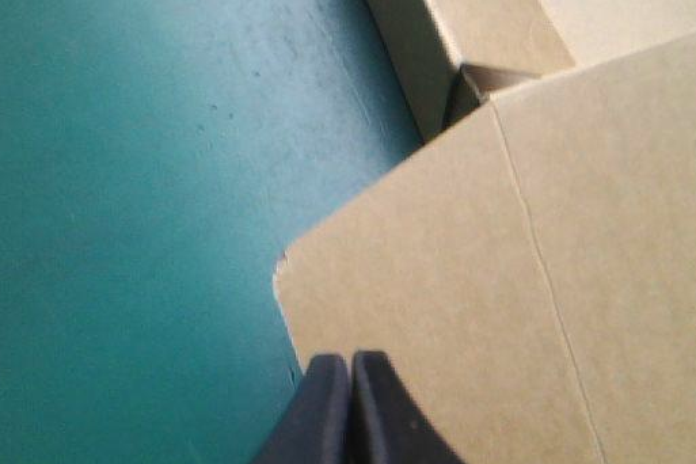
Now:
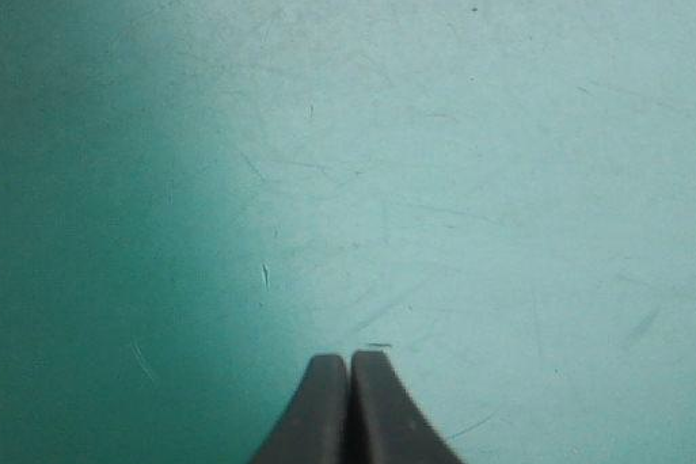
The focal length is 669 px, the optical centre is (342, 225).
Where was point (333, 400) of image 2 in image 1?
on the gripper
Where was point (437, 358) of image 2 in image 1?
hidden
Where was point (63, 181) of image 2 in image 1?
[120, 309]
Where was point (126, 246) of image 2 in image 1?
[174, 360]
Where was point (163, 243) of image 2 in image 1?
[203, 356]
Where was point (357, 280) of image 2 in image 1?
hidden
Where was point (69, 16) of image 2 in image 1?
[117, 170]
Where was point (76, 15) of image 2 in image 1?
[122, 168]
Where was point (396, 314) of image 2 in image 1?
hidden
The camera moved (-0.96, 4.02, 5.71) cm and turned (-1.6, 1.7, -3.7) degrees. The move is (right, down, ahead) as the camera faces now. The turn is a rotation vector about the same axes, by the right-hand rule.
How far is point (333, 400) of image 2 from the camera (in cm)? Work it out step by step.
Match in image 1: it moves with the camera, so can't triangulate
Estimated depth ≈ 9.7 cm
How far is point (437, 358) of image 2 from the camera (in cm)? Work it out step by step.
Match in image 1: hidden, so can't triangulate
Estimated depth ≈ 24.6 cm
